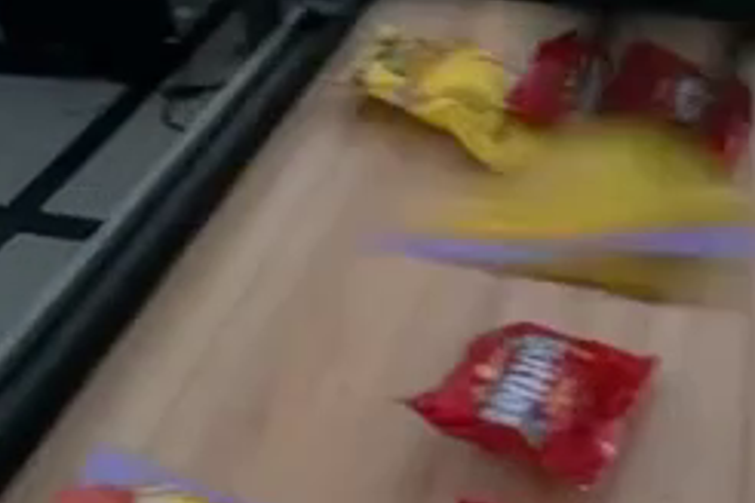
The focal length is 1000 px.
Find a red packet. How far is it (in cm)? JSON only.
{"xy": [535, 400], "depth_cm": 31.2}
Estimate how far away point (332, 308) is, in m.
0.374
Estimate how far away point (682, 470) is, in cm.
31.7
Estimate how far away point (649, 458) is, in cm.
32.0
